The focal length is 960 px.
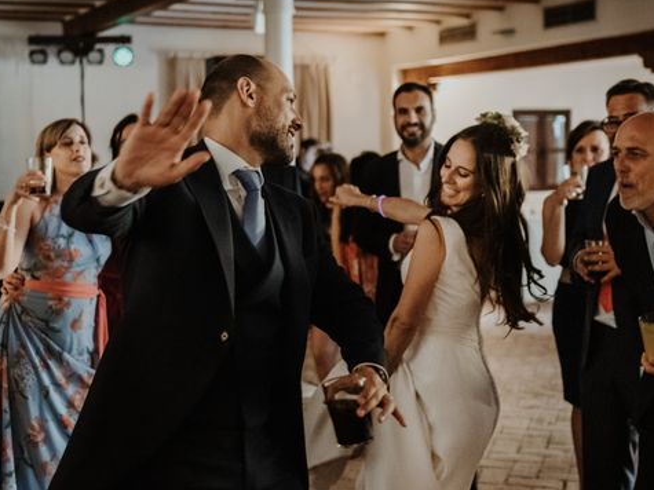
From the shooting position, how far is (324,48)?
46.2 ft

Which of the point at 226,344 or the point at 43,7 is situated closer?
the point at 226,344

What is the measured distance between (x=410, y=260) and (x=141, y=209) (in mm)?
1478

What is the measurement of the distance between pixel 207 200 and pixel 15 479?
1.99m

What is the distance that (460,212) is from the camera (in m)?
3.13

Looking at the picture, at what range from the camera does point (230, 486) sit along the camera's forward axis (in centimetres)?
192

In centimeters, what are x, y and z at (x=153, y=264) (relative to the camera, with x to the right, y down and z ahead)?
(-34, 4, 186)

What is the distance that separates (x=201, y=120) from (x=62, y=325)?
2.08 meters

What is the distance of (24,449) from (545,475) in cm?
254

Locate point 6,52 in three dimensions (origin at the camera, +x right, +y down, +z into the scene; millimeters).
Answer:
(-4084, -2445, 12225)

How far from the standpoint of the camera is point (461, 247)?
309cm

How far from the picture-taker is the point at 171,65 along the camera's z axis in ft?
42.6

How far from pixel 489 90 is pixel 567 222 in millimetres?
10498

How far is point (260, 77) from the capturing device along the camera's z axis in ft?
6.52

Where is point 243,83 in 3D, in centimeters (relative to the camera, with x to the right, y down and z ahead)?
(-17, -33, 198)

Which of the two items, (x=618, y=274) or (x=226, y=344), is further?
(x=618, y=274)

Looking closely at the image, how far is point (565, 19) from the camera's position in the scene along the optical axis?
10665 millimetres

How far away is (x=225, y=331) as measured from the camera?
1834mm

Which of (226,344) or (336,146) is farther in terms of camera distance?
(336,146)

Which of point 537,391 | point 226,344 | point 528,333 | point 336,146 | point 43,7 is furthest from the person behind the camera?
point 336,146

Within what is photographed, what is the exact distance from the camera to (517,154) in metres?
3.16

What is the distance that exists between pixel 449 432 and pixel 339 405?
1.20m

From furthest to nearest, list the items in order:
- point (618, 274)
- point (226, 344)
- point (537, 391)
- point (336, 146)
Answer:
point (336, 146) > point (537, 391) > point (618, 274) > point (226, 344)
